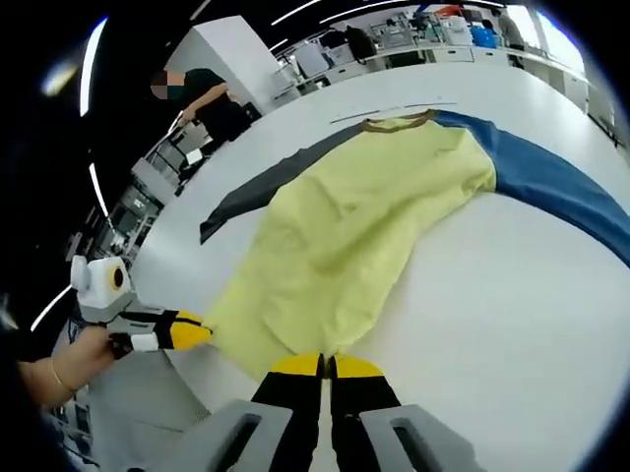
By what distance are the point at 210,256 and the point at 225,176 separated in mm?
358

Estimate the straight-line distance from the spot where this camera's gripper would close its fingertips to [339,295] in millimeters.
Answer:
40

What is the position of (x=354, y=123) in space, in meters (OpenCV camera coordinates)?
(0.064, -0.261, 0.351)

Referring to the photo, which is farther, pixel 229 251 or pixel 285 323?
pixel 229 251

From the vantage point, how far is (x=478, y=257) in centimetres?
13.1

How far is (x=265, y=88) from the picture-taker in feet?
6.62

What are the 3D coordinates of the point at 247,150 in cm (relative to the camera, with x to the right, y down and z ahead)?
(-25.6, -35.5, 61.5)

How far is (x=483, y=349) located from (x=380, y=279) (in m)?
0.10

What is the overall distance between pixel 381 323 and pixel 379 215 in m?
0.09

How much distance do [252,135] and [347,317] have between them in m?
0.89

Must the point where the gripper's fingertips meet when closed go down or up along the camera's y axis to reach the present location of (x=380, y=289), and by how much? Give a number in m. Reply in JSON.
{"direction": "up", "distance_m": 0.029}

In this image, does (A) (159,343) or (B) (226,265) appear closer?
(A) (159,343)

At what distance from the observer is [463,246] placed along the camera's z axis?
0.14 metres

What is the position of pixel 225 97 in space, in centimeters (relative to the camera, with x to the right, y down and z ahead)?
(-65.1, -105.9, 99.0)

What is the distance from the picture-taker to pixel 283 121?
24.94 inches

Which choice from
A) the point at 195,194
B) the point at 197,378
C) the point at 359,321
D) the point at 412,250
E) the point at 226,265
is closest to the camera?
the point at 359,321

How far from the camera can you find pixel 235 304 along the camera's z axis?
0.740 ft

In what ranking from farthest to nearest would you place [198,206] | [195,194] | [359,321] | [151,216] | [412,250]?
[151,216], [195,194], [198,206], [412,250], [359,321]

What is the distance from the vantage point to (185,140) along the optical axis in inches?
155.99

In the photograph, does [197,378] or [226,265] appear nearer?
[197,378]

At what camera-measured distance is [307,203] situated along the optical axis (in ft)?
0.87

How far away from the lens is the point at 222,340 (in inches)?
8.10

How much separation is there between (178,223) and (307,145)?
0.56m

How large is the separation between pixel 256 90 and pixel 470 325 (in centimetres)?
298.3

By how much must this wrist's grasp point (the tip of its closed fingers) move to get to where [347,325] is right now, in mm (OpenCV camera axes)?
(7, -5, 13)

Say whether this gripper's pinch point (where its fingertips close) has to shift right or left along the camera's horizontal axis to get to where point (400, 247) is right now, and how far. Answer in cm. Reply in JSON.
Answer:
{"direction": "right", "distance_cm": 5.1}

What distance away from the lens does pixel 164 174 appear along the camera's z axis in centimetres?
405.9
